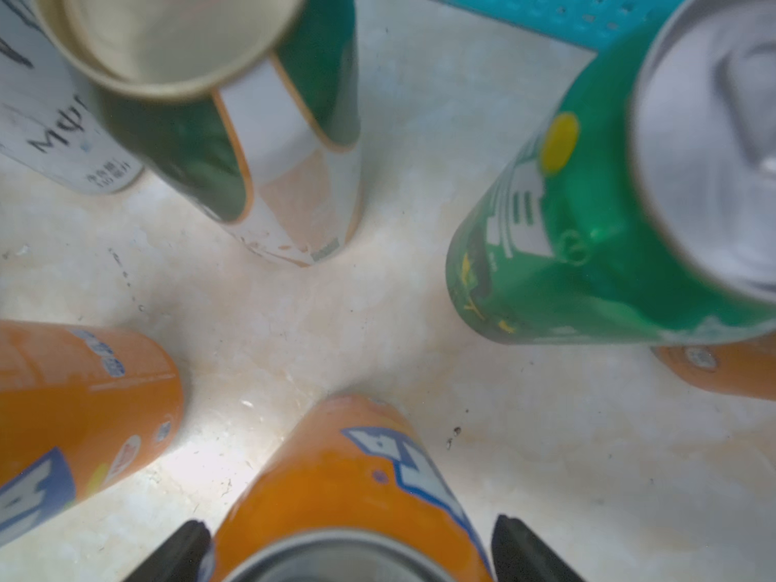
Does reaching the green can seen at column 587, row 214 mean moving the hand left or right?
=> From what I can see, right.
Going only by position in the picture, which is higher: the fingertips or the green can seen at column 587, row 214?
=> In the picture, the green can seen at column 587, row 214 appears higher than the fingertips.
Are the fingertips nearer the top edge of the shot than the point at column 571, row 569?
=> Yes.
